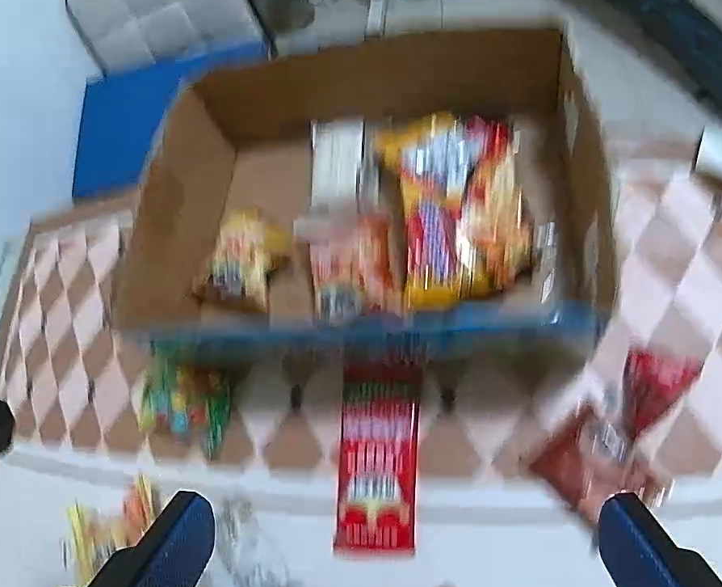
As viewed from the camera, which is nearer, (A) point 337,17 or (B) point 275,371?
(B) point 275,371

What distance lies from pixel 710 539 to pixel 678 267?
23.8 centimetres

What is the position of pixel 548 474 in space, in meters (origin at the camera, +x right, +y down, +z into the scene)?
(0.144, 0.137, 0.346)

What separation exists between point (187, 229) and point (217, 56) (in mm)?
798

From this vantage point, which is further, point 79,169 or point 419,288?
point 79,169

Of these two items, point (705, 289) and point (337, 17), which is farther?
point (337, 17)

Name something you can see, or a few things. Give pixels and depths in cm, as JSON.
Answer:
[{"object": "long red pack", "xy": [378, 456], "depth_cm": 38.8}, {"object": "silver wrapper", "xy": [247, 561], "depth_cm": 38.2}, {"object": "dark red pack", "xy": [619, 432], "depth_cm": 34.1}, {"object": "green candy pack", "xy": [186, 403], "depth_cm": 43.3}, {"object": "open cardboard box", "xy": [215, 197], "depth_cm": 50.7}]

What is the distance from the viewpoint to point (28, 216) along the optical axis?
0.878 metres

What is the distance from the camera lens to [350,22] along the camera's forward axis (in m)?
1.968

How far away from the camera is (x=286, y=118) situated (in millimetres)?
511

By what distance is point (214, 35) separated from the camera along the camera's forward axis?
42.01 inches

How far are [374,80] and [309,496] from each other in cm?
38.6

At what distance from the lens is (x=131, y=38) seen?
1.041 m

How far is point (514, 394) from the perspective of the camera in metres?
0.379

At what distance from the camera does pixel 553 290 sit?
1.302ft

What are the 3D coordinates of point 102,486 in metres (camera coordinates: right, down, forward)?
(-0.286, 0.198, 0.459)

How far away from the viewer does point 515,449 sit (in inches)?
14.21
